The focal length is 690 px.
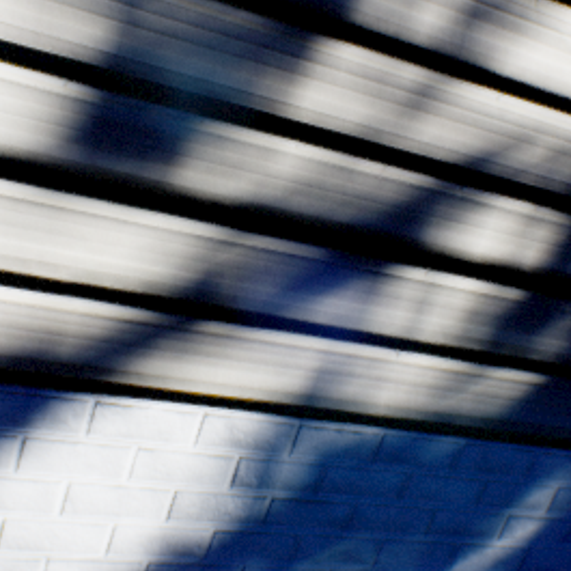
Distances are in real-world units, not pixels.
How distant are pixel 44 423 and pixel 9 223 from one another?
1.14 ft

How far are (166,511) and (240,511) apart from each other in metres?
0.14

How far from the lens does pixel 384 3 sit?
1004 millimetres

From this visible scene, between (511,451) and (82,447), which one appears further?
(511,451)

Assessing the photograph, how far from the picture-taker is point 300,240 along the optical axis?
1133 mm

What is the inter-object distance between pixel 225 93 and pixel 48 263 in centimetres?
37

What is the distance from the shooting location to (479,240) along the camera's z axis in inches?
49.0

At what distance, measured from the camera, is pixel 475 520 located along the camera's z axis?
60.8 inches

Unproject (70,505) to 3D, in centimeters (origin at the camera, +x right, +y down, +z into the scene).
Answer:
(-37, 37, 122)

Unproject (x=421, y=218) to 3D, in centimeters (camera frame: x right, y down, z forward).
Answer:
(23, -12, 119)

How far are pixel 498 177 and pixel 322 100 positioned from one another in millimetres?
364

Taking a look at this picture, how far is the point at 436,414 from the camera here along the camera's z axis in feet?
4.55

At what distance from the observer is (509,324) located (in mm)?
1348

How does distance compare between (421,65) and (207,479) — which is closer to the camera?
(421,65)

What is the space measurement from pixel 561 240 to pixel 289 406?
0.58m

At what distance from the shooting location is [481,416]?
4.68 feet

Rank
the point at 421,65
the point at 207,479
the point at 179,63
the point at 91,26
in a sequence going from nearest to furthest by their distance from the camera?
the point at 91,26 → the point at 179,63 → the point at 421,65 → the point at 207,479

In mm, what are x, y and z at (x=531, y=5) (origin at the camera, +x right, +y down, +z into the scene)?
(394, -454, 1080)

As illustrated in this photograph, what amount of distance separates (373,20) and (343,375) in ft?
2.04

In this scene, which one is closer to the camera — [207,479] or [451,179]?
[451,179]

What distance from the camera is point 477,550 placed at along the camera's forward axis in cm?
159

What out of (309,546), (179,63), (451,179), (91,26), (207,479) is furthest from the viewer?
(309,546)

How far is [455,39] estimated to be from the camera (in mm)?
1065
